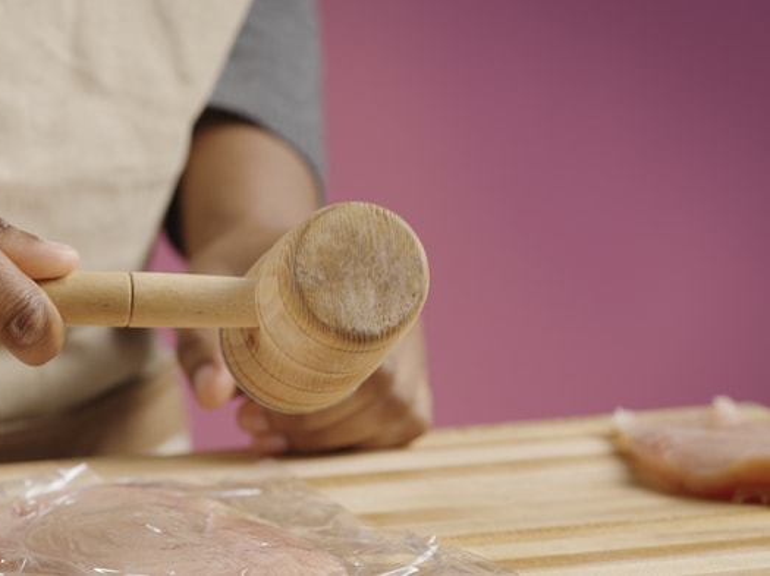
[request] Before I do anything, I need to know how wide the wooden meat mallet located at <282, 305> is. (Unit: centimetres) Number only.
[reply] 6.3
[request] Before I do anything, I need to know how wide the mallet handle is. (Unit: centimetres) Number only.
[reply] 2.0
[request] i need the depth for the mallet handle
(Unit: centimetres) Number only.
[reply] 69.3
